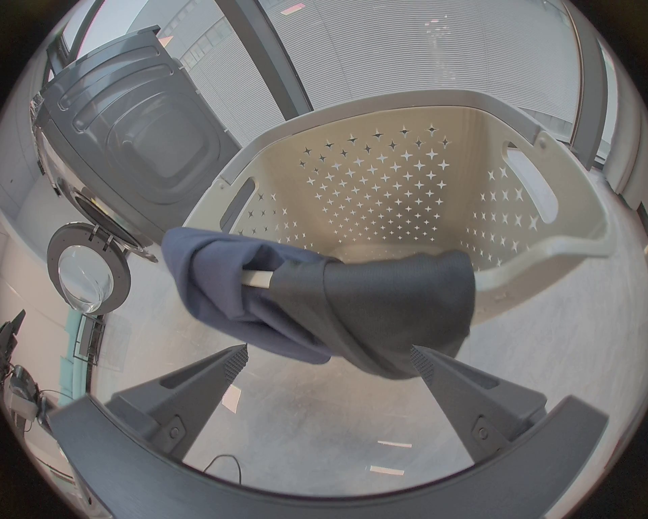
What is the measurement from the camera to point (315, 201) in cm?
37.3

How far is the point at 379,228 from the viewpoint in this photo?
1.365 ft

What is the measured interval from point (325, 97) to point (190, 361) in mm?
1224

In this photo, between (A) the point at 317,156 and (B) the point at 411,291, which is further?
(A) the point at 317,156

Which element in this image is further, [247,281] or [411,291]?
[247,281]

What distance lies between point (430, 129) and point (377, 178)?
124 mm

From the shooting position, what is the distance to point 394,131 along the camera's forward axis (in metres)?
0.214

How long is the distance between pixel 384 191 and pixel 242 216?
259 mm

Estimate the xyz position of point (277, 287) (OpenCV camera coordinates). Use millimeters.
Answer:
(-32, 20, 119)

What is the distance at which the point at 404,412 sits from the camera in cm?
25.7

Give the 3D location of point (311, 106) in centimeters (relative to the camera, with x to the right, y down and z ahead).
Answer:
(-6.1, -70.3, 65.3)

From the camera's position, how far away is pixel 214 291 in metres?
0.118

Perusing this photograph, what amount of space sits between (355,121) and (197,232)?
25.7 cm

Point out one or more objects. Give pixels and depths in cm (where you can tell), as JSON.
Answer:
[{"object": "navy cloth", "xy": [215, 285], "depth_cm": 11.5}, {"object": "beige laundry basket", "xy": [405, 102]}, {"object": "washing machine", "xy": [134, 134]}, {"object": "thin cable", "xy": [239, 468]}, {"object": "dark grey cloth", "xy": [392, 305], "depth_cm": 9.0}]

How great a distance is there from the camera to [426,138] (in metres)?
0.206

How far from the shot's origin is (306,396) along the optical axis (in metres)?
0.336

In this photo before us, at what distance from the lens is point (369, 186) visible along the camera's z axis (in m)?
0.314

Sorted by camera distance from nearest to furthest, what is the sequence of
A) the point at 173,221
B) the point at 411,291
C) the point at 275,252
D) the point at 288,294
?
the point at 411,291
the point at 288,294
the point at 275,252
the point at 173,221
